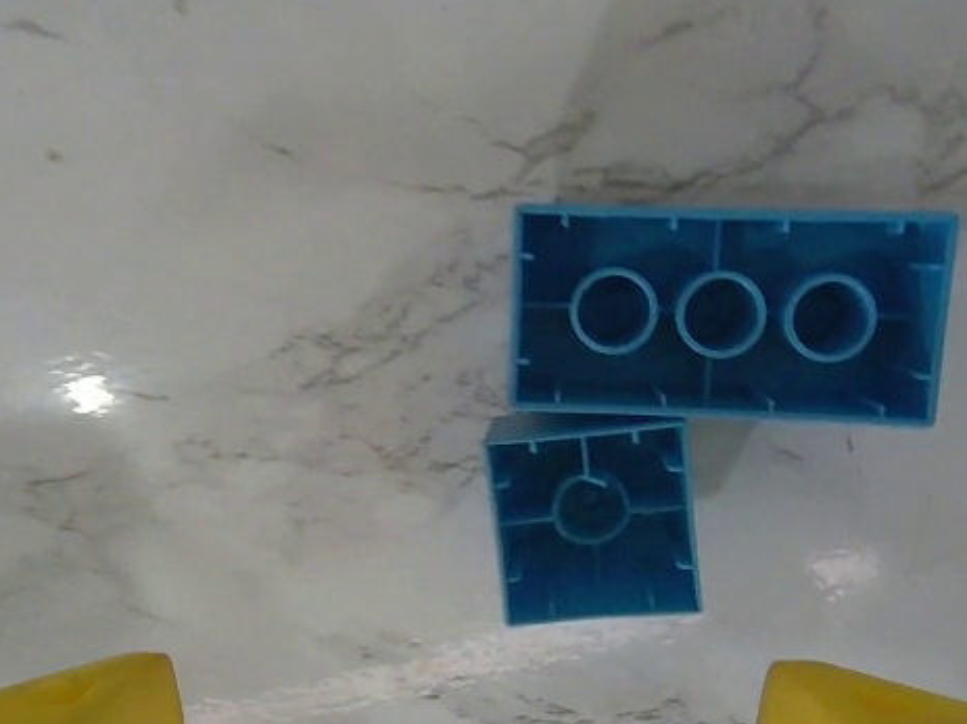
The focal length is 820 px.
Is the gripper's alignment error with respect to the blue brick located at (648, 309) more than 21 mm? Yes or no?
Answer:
Yes
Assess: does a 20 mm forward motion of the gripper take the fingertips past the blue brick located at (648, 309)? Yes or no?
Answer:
No
